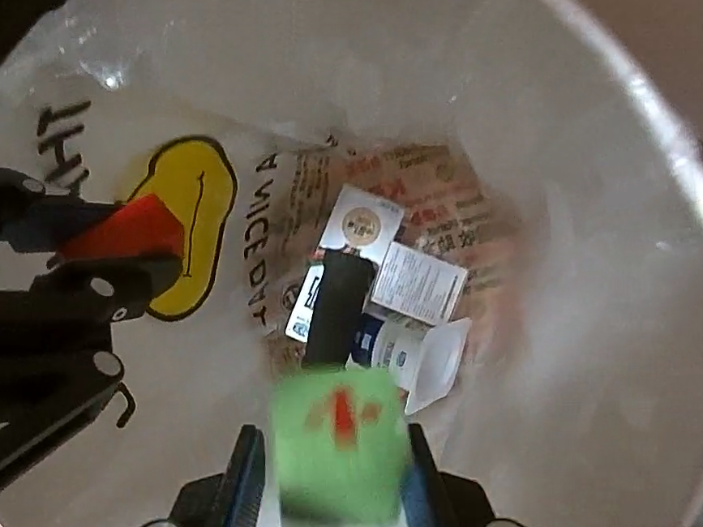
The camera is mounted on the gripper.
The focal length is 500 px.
[request] Range to the green cube?
A. 0.10 m B. 0.76 m C. 0.19 m D. 0.38 m
[reply] A
[request] The green cube: how wide? Answer in metres.
[reply] 0.03 m
